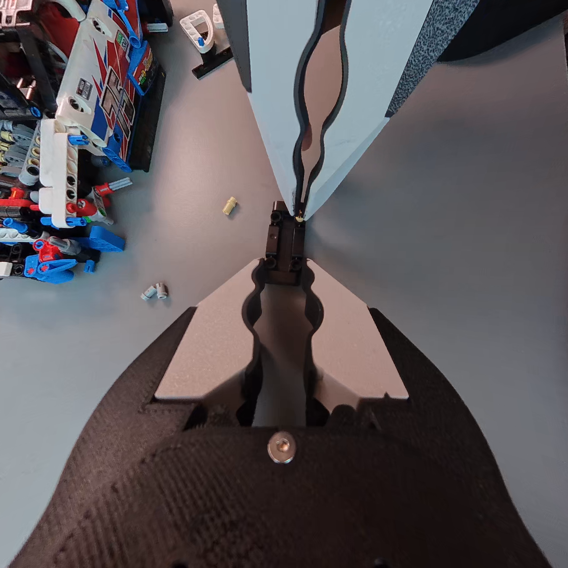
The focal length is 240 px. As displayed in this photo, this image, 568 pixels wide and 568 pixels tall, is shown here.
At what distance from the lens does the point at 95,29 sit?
0.154 meters

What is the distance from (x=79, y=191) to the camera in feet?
0.496

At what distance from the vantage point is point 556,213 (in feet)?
0.508

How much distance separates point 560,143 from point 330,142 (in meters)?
0.185

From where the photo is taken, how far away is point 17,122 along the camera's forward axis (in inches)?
6.13

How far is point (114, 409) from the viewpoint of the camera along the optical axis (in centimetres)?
6.0

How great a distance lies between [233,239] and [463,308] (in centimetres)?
15.1

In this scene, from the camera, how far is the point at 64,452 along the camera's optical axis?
137 millimetres

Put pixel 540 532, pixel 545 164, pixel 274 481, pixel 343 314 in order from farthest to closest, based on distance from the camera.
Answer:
1. pixel 545 164
2. pixel 540 532
3. pixel 343 314
4. pixel 274 481

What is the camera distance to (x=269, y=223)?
0.542ft

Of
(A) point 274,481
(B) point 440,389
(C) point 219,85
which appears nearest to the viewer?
(A) point 274,481

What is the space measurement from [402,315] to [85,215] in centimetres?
20.8

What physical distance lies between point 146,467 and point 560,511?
0.194 meters

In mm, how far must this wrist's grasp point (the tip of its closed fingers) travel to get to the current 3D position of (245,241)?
32

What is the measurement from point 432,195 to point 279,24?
0.134 meters

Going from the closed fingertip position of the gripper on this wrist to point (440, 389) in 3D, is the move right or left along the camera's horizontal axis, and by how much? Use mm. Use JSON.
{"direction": "right", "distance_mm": 43}

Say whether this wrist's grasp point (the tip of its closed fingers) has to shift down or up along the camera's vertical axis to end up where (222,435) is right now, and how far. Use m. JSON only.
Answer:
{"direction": "down", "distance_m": 0.047}

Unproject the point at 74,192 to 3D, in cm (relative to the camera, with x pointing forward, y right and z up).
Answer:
(14.3, -12.6, 5.5)

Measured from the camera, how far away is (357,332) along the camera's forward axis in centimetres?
8.4

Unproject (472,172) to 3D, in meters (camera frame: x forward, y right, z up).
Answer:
(0.166, 0.131, 0.078)

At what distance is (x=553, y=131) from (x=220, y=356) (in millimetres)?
266

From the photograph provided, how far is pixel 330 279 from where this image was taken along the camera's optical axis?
112 millimetres

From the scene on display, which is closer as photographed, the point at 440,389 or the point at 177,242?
the point at 440,389

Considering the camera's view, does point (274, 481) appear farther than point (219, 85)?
No

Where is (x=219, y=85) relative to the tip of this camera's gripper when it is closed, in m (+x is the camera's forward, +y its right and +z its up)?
(0.044, -0.053, 0.150)

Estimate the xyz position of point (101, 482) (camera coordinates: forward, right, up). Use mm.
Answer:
(48, -37, -40)

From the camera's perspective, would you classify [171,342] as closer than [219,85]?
Yes
